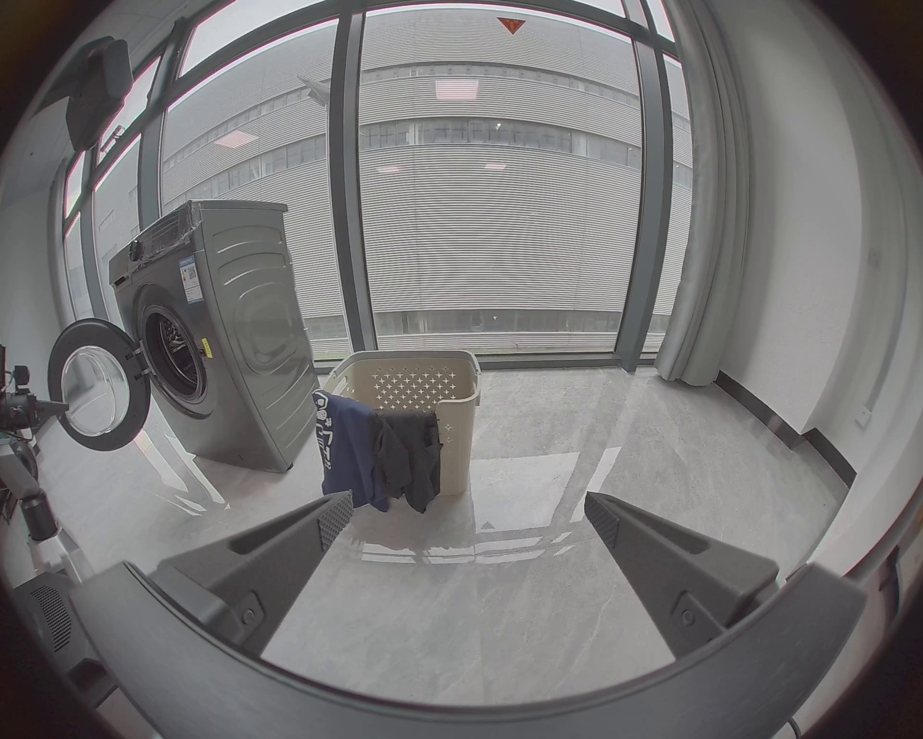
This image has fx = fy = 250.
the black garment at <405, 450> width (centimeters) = 14.5
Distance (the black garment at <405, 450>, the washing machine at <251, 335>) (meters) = 0.546
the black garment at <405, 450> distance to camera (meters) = 0.505
